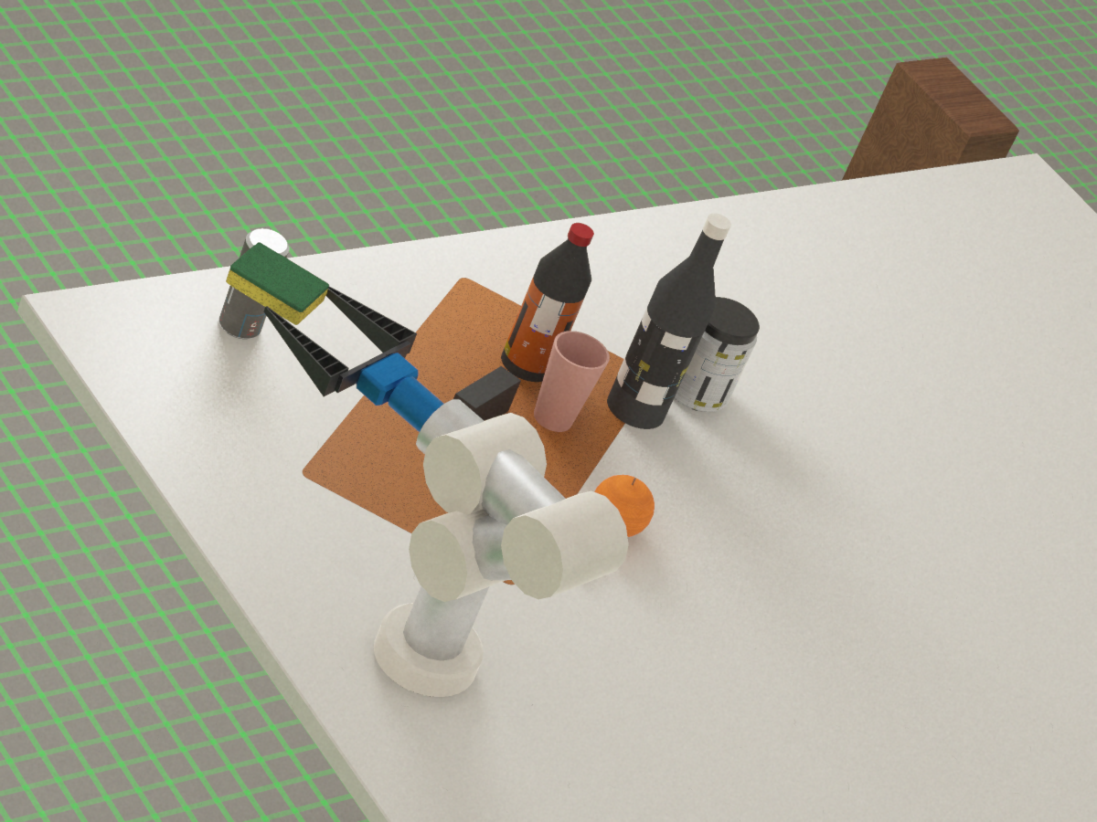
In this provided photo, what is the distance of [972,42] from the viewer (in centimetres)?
664.4

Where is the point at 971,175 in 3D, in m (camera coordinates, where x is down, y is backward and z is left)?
(-0.344, -4.711, -0.617)

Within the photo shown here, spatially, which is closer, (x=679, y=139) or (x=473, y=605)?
(x=473, y=605)

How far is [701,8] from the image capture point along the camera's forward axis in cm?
639.1

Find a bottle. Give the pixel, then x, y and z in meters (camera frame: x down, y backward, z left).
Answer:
(669,333), at (-0.093, -3.896, -0.146)

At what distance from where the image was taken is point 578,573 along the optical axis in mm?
3292

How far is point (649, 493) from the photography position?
3790 mm

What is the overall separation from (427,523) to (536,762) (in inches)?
11.51

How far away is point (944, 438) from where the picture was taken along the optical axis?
4182 millimetres

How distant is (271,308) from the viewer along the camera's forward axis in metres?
3.538

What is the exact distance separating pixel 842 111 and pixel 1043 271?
173.7 centimetres

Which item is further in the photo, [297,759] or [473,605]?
[297,759]

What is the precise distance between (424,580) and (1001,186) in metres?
1.593

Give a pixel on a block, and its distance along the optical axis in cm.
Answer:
(490,394), 385.8 cm

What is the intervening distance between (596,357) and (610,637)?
401 mm

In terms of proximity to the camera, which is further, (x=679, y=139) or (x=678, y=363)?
(x=679, y=139)

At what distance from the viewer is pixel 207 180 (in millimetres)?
5415

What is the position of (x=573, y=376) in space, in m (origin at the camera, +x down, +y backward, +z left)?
(-0.041, -3.864, -0.030)

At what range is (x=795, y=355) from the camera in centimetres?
421.6
